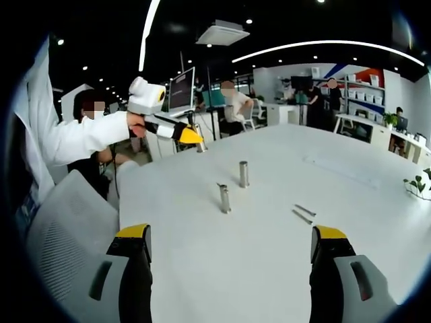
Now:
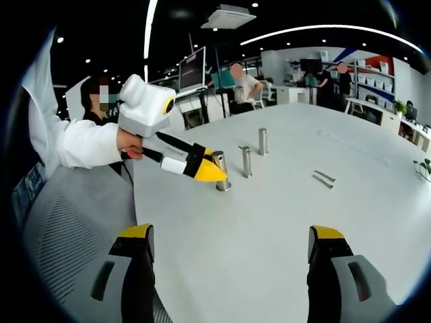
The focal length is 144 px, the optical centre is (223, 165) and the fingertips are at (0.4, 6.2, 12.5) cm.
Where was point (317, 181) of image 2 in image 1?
[297, 216]
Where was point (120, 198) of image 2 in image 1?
[107, 223]
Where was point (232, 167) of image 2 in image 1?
[212, 201]
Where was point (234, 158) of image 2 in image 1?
[213, 190]
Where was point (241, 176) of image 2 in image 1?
[220, 211]
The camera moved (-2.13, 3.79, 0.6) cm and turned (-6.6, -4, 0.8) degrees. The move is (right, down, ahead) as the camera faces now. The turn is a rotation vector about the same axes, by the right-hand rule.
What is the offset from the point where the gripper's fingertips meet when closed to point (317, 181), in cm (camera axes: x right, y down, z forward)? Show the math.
Match in image 1: (297, 216)
Lens distortion: too large to triangulate
Depth: about 23.2 cm
Right of the camera: about 18.0 cm
Down from the camera: about 3.1 cm
Offset = (right, down, depth) - fingertips = (18.0, 3.1, 23.2) - (0.4, 6.2, 12.5) = (17.6, -3.1, 10.7) cm
Is that point where the fingertips would close? no
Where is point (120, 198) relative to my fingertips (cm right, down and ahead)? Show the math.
Match in image 1: (107, 223)
Lens distortion: too large to triangulate
Depth: about 25.0 cm
Right of the camera: about -22.7 cm
Down from the camera: about 7.3 cm
Offset = (right, down, depth) - fingertips = (-22.7, 7.3, 25.0) - (0.4, 6.2, 12.5) = (-23.1, 1.1, 12.5) cm
Is that point where the fingertips would close? no
